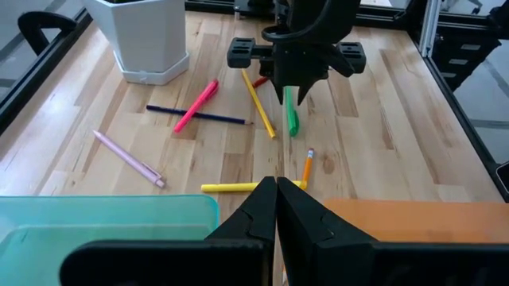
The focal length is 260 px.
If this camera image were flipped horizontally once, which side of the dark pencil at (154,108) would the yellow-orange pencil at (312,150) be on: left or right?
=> Left
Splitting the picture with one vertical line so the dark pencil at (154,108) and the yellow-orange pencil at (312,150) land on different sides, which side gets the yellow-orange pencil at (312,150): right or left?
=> Right
